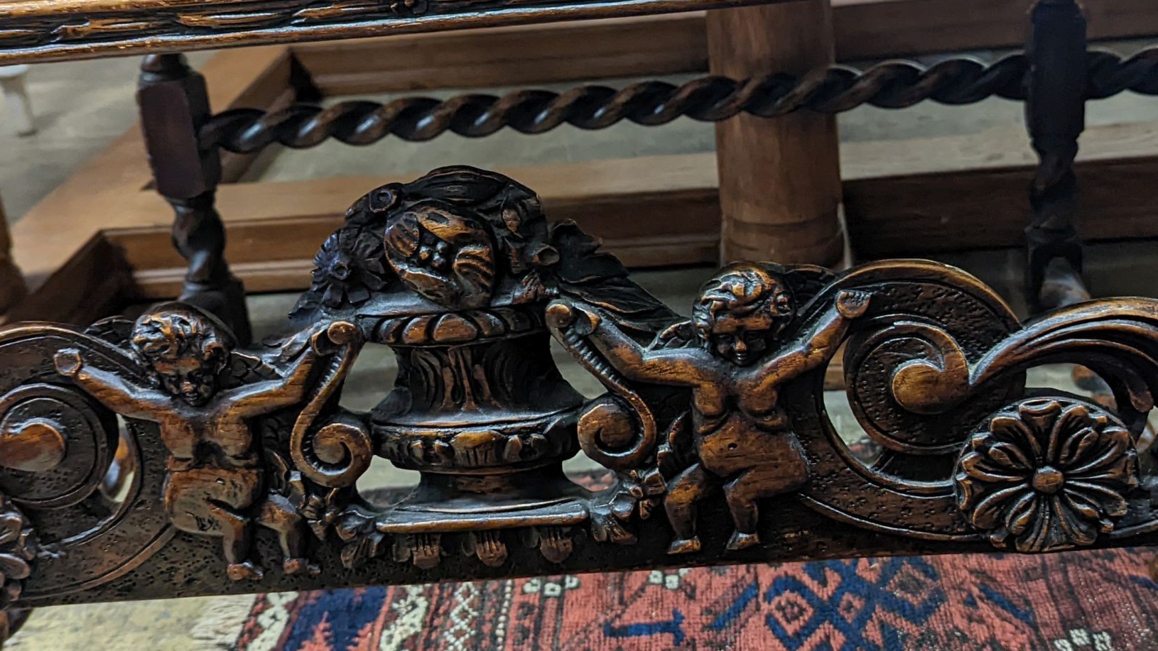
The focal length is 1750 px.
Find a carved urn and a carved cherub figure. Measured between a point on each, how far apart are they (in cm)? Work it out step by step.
Carved urn: pixel (464, 354), depth ≈ 74.5 cm
Carved cherub figure: pixel (728, 390), depth ≈ 73.5 cm
Difference in the image plane ≈ 11.3 cm
Depth difference = 74.5 - 73.5 = 1.0 cm
Distance = sqrt(difference in the image plane^2 + depth difference^2) = sqrt(11.3^2 + 1.0^2) = 11.3 cm
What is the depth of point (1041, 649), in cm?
93.1
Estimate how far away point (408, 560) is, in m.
0.772
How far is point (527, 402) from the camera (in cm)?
76.0
